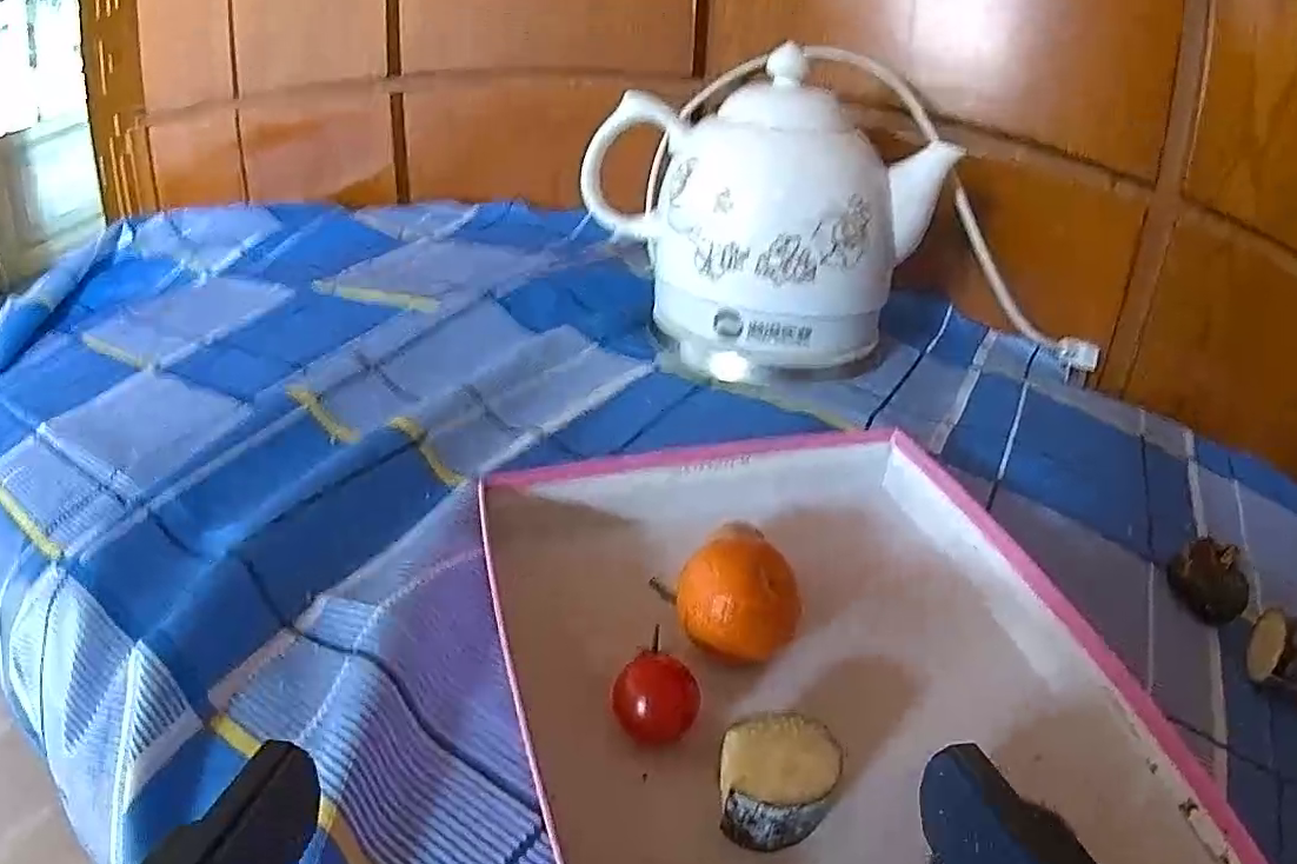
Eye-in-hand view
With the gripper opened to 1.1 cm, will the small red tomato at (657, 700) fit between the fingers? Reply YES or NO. NO
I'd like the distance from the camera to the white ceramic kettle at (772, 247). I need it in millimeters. I'd say 362 mm.
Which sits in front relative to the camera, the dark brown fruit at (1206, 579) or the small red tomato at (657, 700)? The small red tomato.
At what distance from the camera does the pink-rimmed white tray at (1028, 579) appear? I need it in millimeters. That's 235 mm.
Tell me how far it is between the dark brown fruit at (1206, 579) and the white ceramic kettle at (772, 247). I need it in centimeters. 28.2 cm
